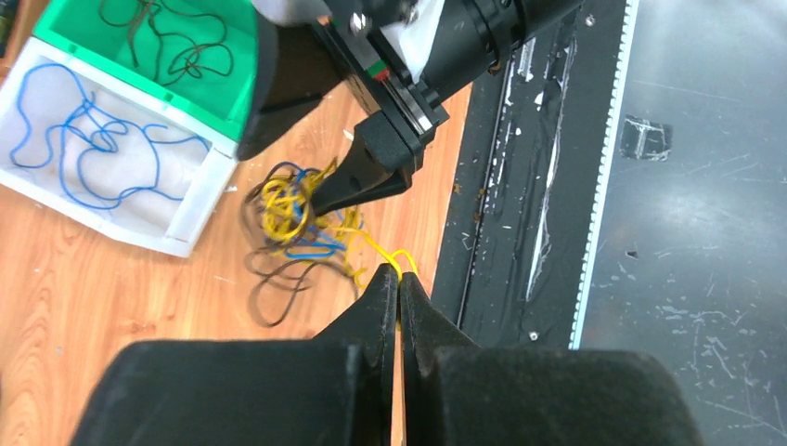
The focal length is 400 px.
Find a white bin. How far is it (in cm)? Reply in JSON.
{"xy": [85, 137], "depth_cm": 39.6}
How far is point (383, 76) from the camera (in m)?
0.145
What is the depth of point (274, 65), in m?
0.180
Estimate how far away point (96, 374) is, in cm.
39.7
